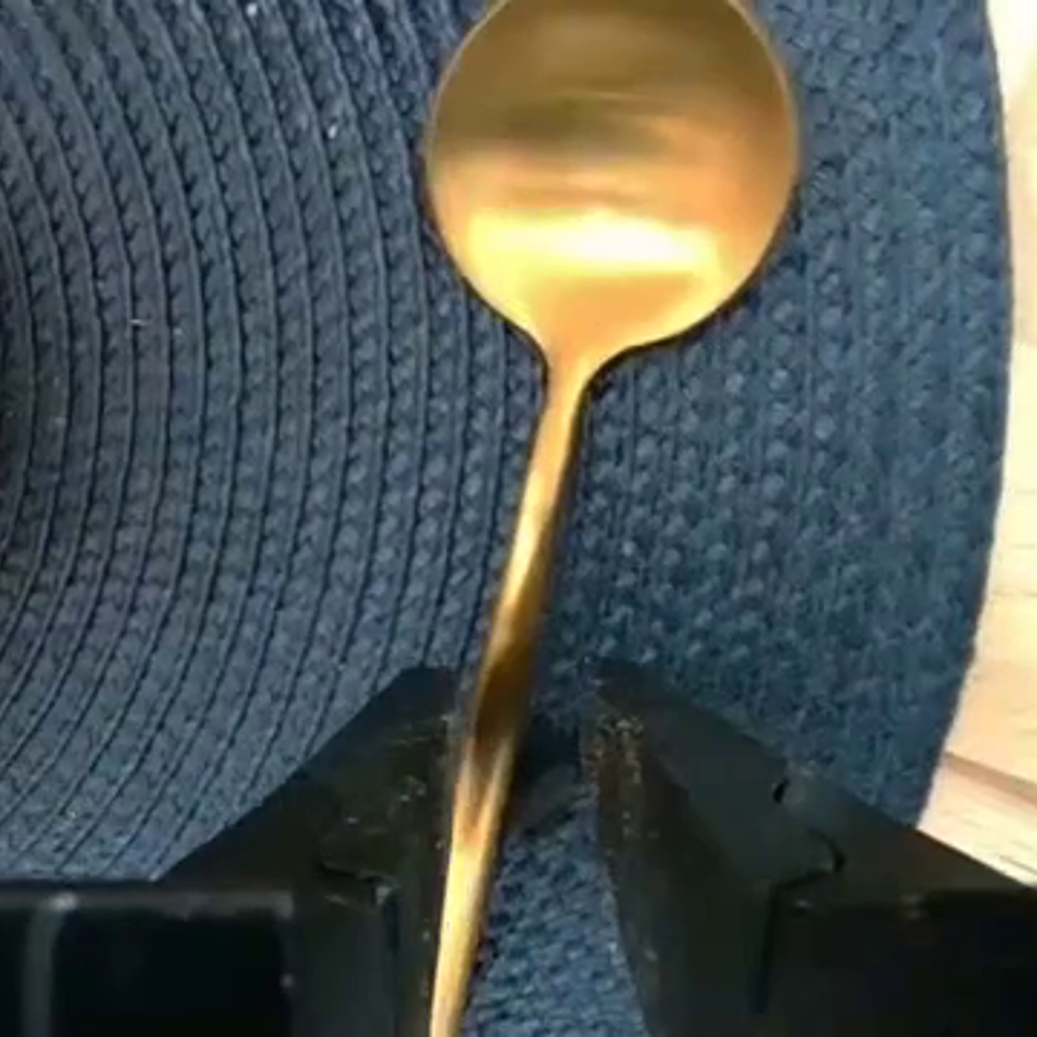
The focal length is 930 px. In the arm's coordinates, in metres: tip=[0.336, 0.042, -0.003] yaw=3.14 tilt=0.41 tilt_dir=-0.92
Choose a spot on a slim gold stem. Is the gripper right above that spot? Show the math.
Slim gold stem: pixel (494, 724)
Spot straight below the gripper: (539, 672)
Error right in the picture ≈ -0.005 m
Error up in the picture ≈ -0.007 m
Picture right, in the arm's axes = (cos(yaw), sin(yaw)) = (cos(3.14), sin(3.14)) = (-1.000, 0.002)
Picture up, in the arm's axes = (-sin(yaw), cos(yaw)) = (-0.002, -1.000)
Move = error right × picture right + error up × picture up = -0.005 × (-1.000, 0.002) + (-0.007) × (-0.002, -1.000) = (0.005, 0.007) m
New position = tip + move = (0.336, 0.042) + (0.005, 0.007) = (0.341, 0.049) m
Length of the move = √(0.005² + 0.007²) = 0.009 m
Lined up (within 0.02 m)? 0.009 < 0.02, so yes
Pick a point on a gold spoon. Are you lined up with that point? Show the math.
Gold spoon: pixel (614, 125)
Spot straight below the gripper: (539, 672)
Error right in the picture ≈ 0.010 m
Error up in the picture ≈ 0.065 m
Picture right, in the arm's axes = (cos(yaw), sin(yaw)) = (cos(3.14), sin(3.14)) = (-1.000, 0.002)
Picture up, in the arm's axes = (-sin(yaw), cos(yaw)) = (-0.002, -1.000)
Move = error right × picture right + error up × picture up = 0.010 × (-1.000, 0.002) + 0.065 × (-0.002, -1.000) = (-0.010, -0.065) m
New position = tip + move = (0.336, 0.042) + (-0.010, -0.065) = (0.326, -0.023) m
Length of the move = √((-0.010)² + (-0.065)²) = 0.066 m
Lined up (within 0.02 m)? 0.066 ≥ 0.02, so no
